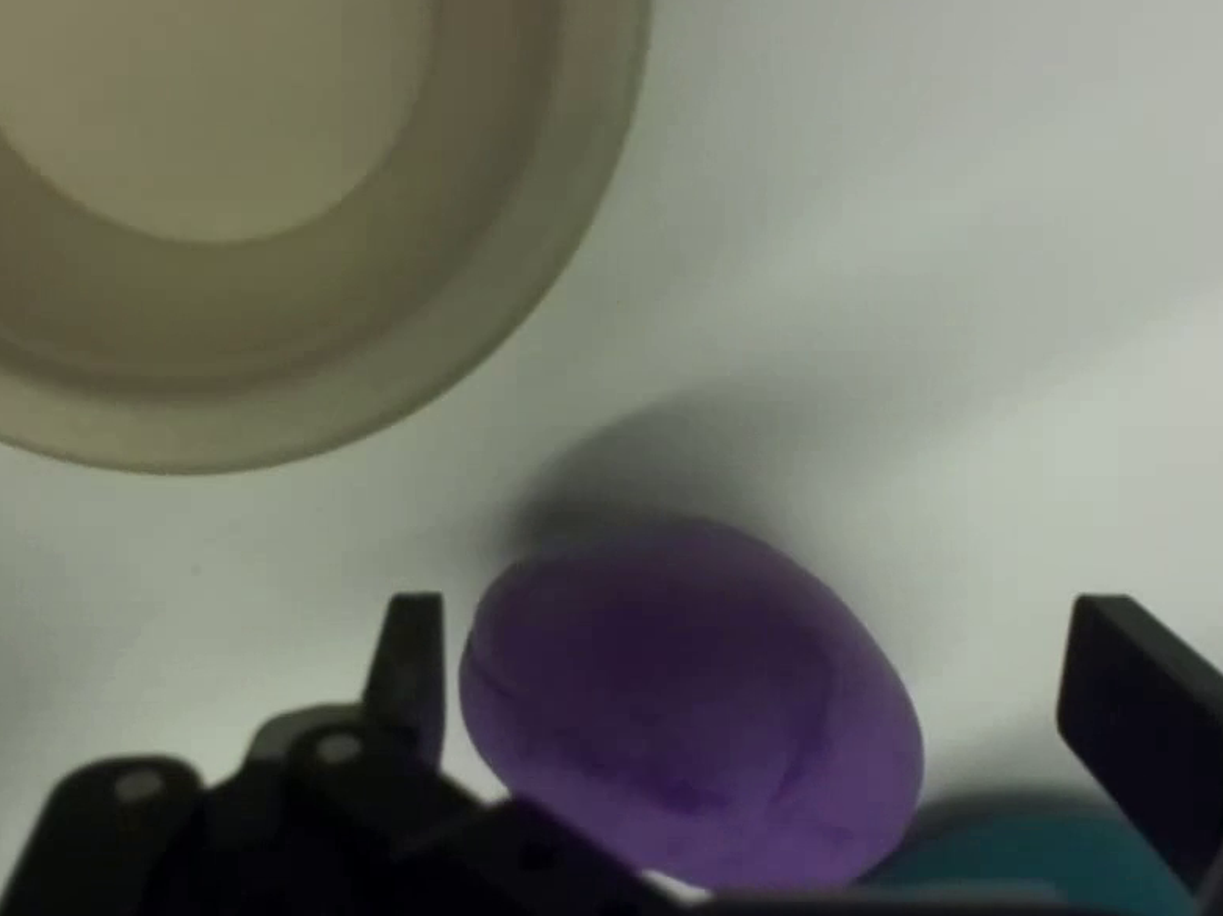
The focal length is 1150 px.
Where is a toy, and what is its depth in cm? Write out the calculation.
Position in the image: (689, 706)
Endpoints: (497, 578), (901, 832)
Apparent span = √((901 − 497)² + (832 − 578)²) = 477 px
Physical span ≈ 8.1 cm
Distance from the camera = focal length × physical span ÷ apparent span = 1150 × 8.1 ÷ 477 = 19.5 cm
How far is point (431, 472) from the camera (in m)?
0.233
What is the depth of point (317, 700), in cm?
25.1
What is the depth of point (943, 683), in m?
0.247
